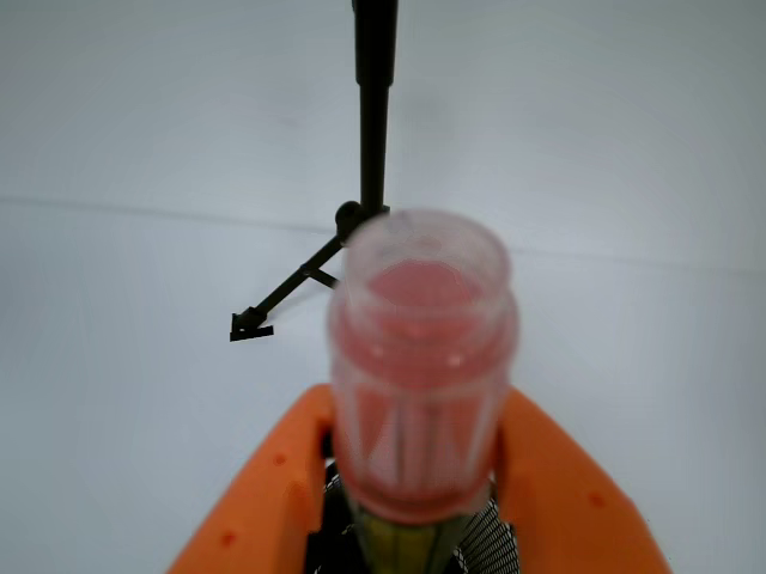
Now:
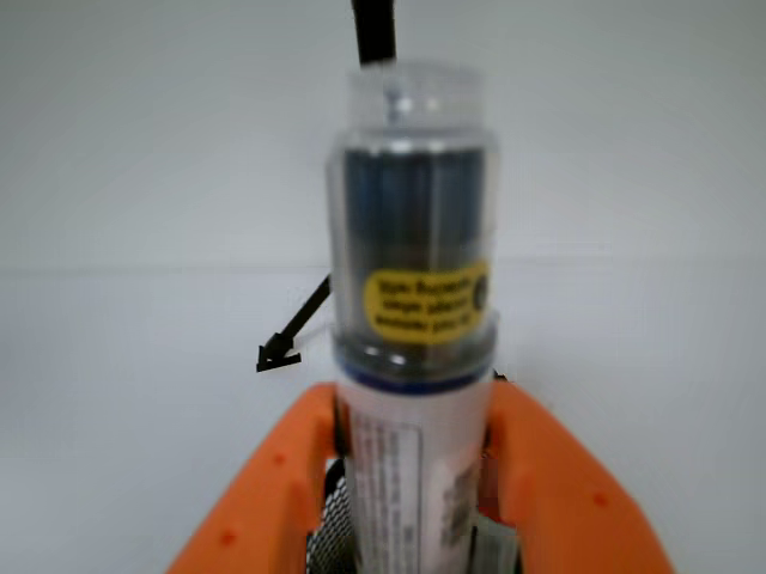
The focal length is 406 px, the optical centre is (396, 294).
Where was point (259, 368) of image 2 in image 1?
[232, 337]
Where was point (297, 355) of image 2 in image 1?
[270, 327]
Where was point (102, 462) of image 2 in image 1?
[81, 420]
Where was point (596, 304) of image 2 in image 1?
[551, 303]
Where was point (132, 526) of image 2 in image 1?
[115, 485]
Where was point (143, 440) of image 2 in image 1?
[120, 401]
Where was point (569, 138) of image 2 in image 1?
[557, 142]
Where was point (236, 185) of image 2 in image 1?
[212, 137]
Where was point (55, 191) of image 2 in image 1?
[11, 117]
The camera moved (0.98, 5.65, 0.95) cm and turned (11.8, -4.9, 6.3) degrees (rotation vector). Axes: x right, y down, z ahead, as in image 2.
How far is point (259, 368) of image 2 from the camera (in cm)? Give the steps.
Same point in image 1: (232, 337)
Lens distortion: small
Corrected for the turn = (232, 337) rotated by (-11.8, 4.9, -6.3) degrees = (275, 438)
Disparity in y = 438 - 368 = 70 px
Pixels from centre = 438 - 294 = 144 px
Depth = (focal length × move down - pixels from centre × move ahead) / disparity = (406 × 5.65 - 144 × 0.95) / 70 = (2293.9 - 136.8) / 70 = 2157.1 / 70 = 30.8 cm
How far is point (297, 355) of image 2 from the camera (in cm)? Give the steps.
Same point in image 1: (270, 327)
Lens distortion: small
Corrected for the turn = (270, 327) rotated by (-11.8, 4.9, -6.3) degrees = (312, 424)
Disparity in y = 424 - 355 = 69 px
Pixels from centre = 424 - 294 = 130 px
Depth = (focal length × move down - pixels from centre × move ahead) / disparity = (406 × 5.65 - 130 × 0.95) / 69 = (2293.9 - 123.5) / 69 = 2170.4 / 69 = 31.5 cm
